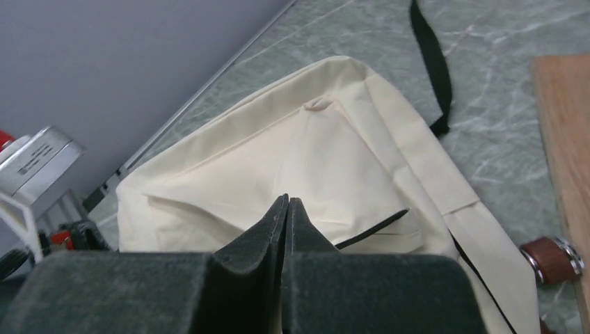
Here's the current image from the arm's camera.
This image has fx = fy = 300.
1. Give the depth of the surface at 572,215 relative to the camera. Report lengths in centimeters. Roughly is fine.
28 centimeters
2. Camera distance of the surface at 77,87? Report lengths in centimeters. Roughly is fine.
41 centimeters
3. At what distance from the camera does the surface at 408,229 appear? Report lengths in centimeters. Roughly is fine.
23 centimeters
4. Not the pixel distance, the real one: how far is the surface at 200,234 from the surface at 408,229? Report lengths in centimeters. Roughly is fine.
19 centimeters
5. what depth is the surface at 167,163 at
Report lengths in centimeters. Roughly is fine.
33 centimeters
